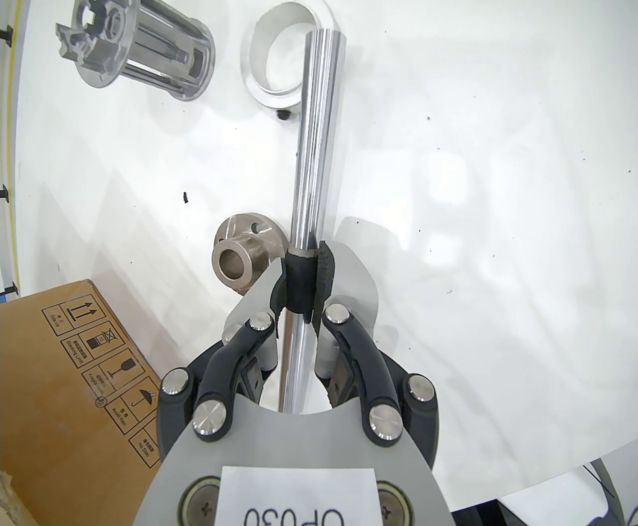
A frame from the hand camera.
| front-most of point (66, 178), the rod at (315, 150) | the rod at (315, 150) |
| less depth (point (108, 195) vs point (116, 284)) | point (108, 195) |
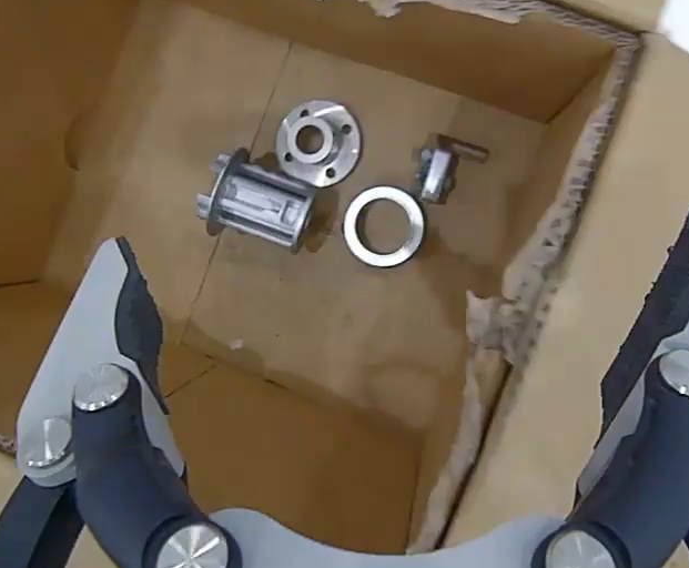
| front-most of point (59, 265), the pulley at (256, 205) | the pulley at (256, 205) |
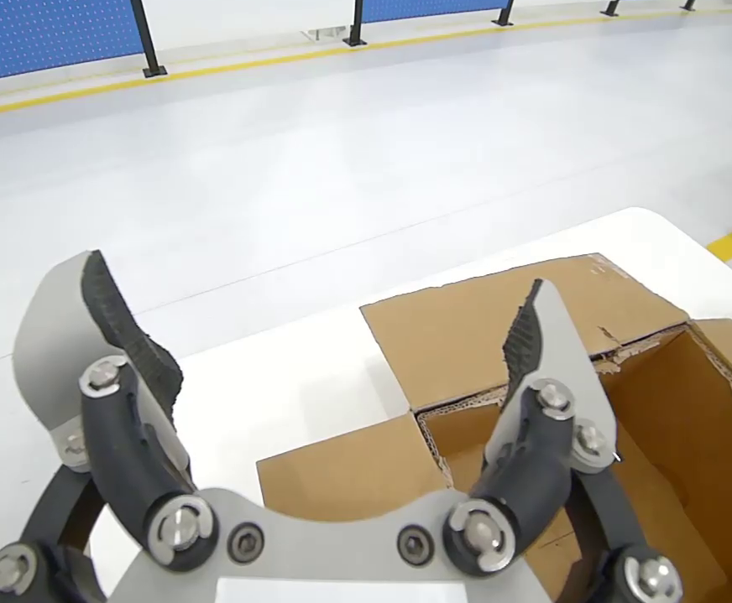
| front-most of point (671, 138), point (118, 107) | point (118, 107) |
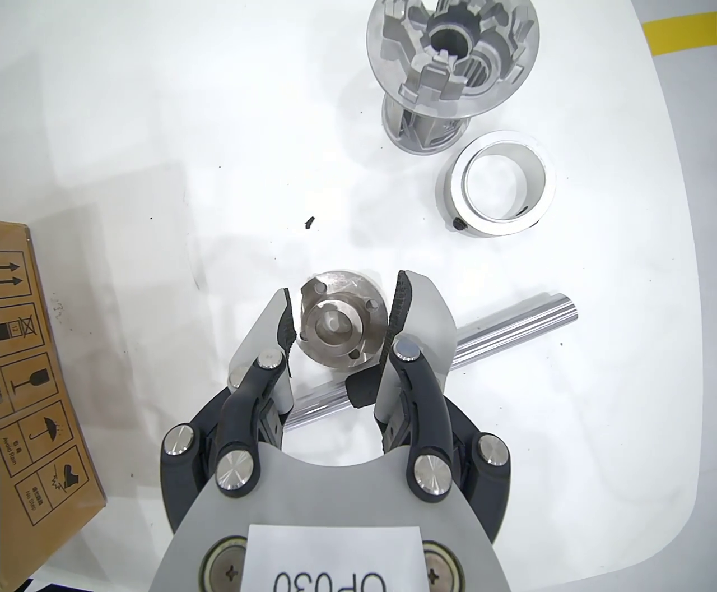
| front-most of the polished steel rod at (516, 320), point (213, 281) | the polished steel rod at (516, 320) |
